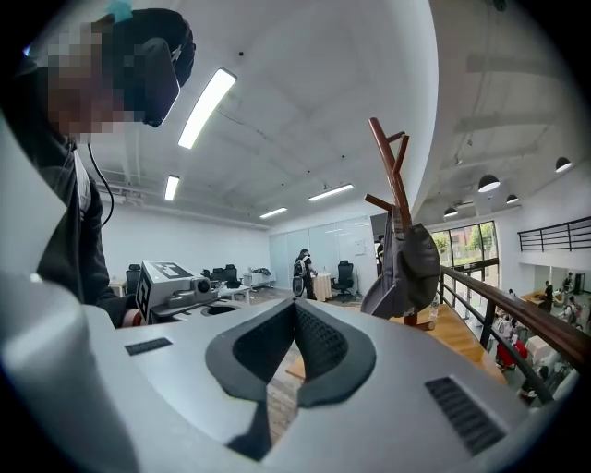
**Is point [279, 332] farther from the camera than point [195, 333], or is it the other way around?
Options: point [279, 332] | point [195, 333]**
point [279, 332]

**How much distance separates the camera from point [274, 356]?
Options: 0.039 meters | 0.076 meters**
0.076 meters

**For this image, determine the depth of point [286, 334].
Options: 0.090 meters | 0.232 meters | 0.145 meters | 0.056 meters**
0.090 meters

**Find which of point [343, 317] and point [222, 334] lies farther from the camera.
Options: point [222, 334] | point [343, 317]**
point [343, 317]

**depth from camera for point [265, 320]
Options: 0.033 meters | 0.072 meters**
0.072 meters

**Tell me the distance between point [195, 333] and point [265, 320].
Options: 0.148 meters | 0.075 meters | 0.019 meters | 0.038 meters**
0.038 meters

